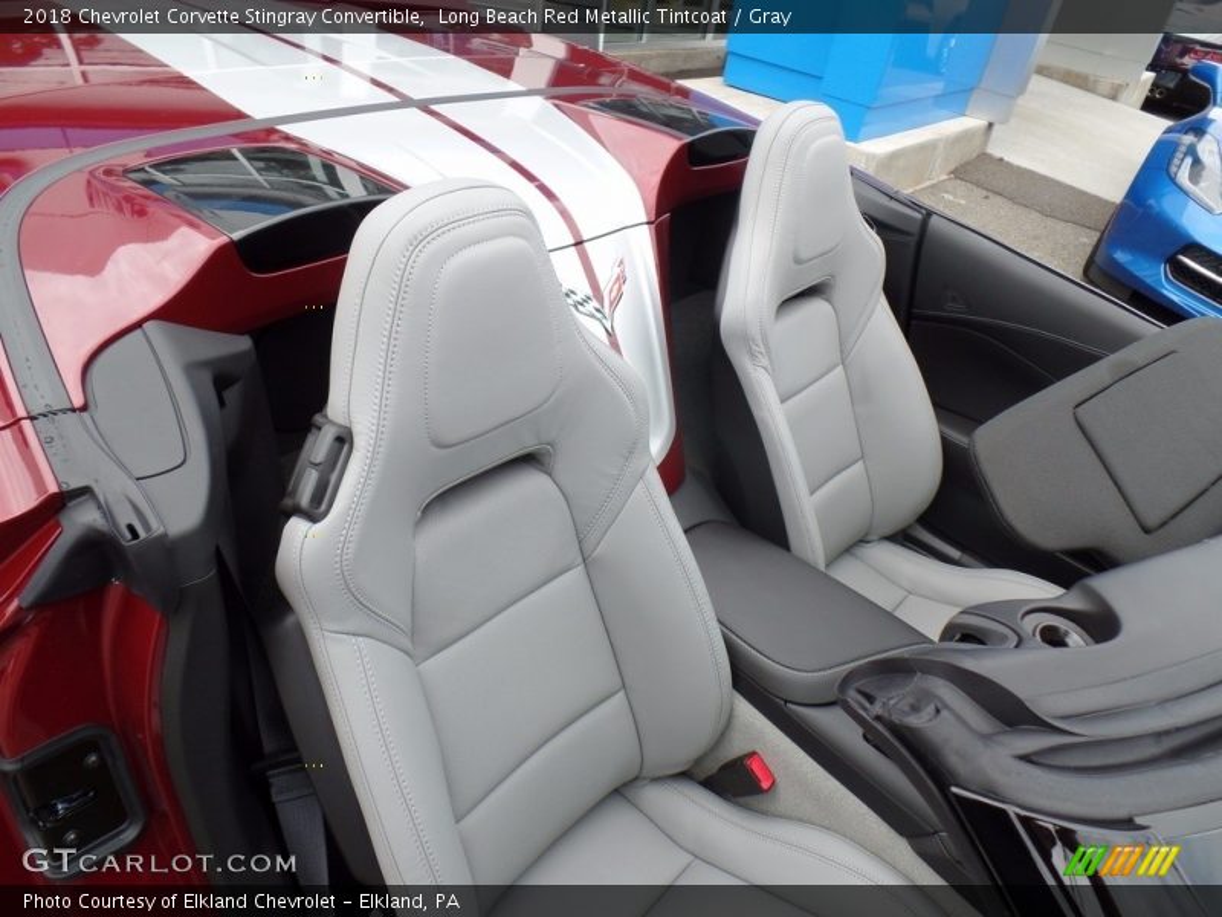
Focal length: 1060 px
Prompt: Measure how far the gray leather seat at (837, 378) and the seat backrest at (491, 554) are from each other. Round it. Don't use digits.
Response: thirty inches

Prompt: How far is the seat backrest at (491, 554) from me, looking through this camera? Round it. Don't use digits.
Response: forty-two inches

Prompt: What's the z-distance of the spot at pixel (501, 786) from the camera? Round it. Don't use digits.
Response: forty-four inches

